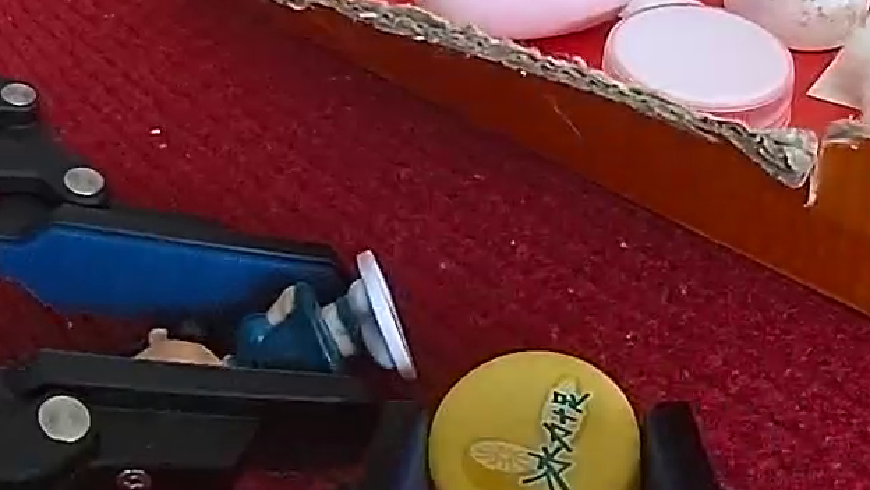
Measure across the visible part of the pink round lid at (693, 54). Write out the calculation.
Real span ≈ 3.8 cm
Edges: (614, 28), (792, 87)
Span in pixels = √((792 − 614)² + (87 − 28)²) = 188 px
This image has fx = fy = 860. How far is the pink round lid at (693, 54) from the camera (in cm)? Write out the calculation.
Distance from the camera = focal length × real span ÷ span in pixels = 860 × 3.8 ÷ 188 = 17.4 cm
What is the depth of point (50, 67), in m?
0.21
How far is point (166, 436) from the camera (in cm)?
10.3
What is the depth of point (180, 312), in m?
0.13
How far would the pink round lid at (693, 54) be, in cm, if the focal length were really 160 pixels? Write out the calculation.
Distance from the camera = focal length × real span ÷ span in pixels = 160 × 3.8 ÷ 188 = 3.2 cm
